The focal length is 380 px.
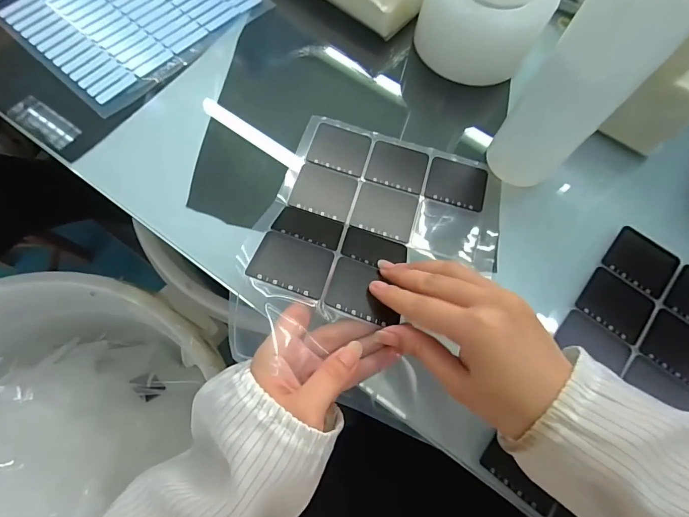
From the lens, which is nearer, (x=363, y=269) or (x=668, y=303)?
(x=363, y=269)

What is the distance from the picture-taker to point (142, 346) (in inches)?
25.70

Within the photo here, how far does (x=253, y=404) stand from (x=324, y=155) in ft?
0.801

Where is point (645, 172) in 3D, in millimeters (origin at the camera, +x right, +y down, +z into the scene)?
(306, -87, 414)

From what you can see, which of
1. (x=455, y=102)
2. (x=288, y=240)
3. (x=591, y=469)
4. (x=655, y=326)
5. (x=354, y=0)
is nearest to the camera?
(x=591, y=469)

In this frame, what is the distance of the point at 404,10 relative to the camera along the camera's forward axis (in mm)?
433

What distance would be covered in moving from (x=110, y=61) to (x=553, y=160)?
0.450 meters

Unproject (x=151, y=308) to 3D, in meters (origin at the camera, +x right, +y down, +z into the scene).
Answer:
(-0.263, 0.068, 0.504)

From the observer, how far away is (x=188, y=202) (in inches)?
13.81

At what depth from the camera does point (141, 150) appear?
36.5 cm

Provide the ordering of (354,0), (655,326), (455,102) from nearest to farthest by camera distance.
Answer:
1. (655,326)
2. (354,0)
3. (455,102)

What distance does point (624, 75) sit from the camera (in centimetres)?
28.0

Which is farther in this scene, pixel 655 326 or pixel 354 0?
pixel 354 0

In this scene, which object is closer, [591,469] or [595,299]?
[591,469]

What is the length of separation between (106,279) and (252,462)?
0.421 m

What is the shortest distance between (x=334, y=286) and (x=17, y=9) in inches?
18.78

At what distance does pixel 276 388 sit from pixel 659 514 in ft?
0.657

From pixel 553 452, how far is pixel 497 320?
0.073 m

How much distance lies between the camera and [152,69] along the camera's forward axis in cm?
39.9

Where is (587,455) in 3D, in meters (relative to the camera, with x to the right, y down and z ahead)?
(0.121, 0.099, 0.197)

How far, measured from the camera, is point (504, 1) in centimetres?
39.2

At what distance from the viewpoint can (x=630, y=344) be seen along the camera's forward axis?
33.0 centimetres

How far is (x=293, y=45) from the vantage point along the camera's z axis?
630 mm
